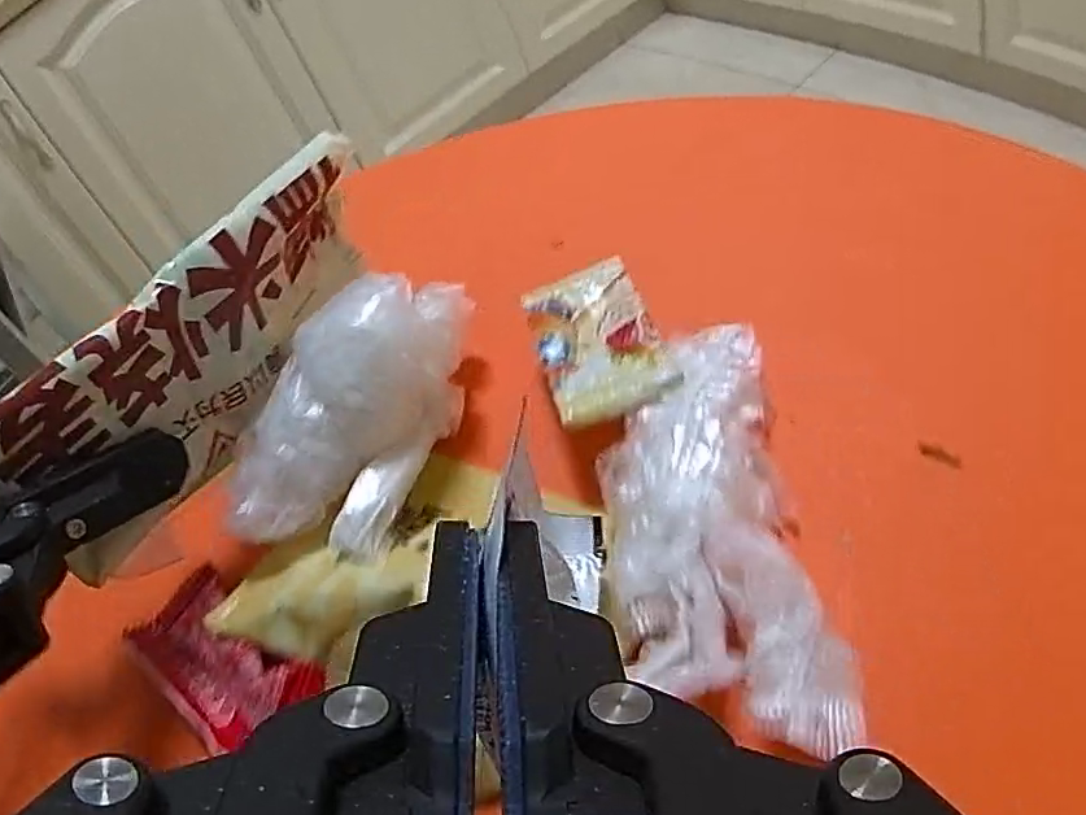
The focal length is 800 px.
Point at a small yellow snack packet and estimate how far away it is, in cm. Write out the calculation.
Location: (602, 343)
Opposite edges: (542, 371), (653, 320)
Apparent size = √((653 - 542)² + (371 - 320)²) = 122 px
True size ≈ 3.3 cm
Depth = focal length × true size / apparent size = 800 × 3.3 / 122 = 21.6 cm
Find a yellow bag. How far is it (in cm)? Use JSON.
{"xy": [330, 589], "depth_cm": 18.0}
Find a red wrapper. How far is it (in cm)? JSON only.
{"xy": [213, 667], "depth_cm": 18.9}
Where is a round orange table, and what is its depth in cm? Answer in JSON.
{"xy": [1069, 498], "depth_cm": 14.7}
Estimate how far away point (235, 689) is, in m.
0.183
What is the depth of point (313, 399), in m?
0.194
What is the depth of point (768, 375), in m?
0.203
